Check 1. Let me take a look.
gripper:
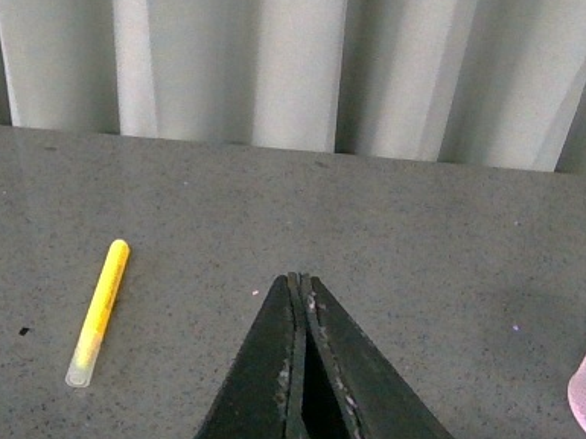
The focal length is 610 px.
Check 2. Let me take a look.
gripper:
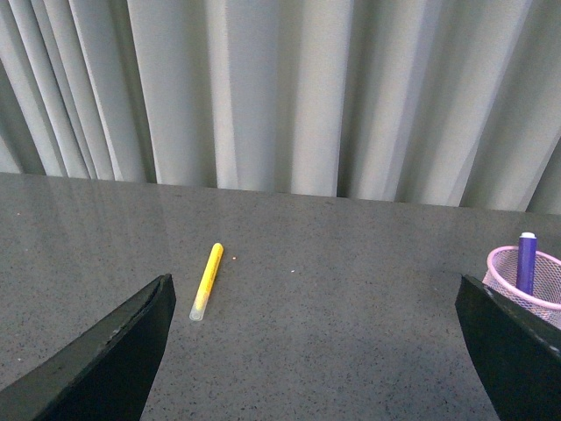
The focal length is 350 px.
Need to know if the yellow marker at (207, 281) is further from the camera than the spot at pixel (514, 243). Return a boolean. False
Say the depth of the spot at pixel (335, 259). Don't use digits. Fifty-one centimetres.
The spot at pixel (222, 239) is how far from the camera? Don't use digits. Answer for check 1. Fifty-one centimetres.
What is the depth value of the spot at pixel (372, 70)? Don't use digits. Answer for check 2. Fifty-seven centimetres.
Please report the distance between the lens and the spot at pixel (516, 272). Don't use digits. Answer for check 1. Fifty-two centimetres.
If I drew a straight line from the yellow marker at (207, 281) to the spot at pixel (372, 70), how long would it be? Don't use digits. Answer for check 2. Forty-two centimetres.
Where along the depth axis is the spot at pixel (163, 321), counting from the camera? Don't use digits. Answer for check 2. Nine centimetres.
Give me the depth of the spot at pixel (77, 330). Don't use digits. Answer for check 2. Thirty-eight centimetres.
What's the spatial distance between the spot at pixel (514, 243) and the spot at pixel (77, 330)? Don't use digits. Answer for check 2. Sixty-four centimetres.
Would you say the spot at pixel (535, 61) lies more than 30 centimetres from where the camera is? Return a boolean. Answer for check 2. True
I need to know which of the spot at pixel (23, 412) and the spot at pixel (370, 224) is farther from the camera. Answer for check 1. The spot at pixel (370, 224).
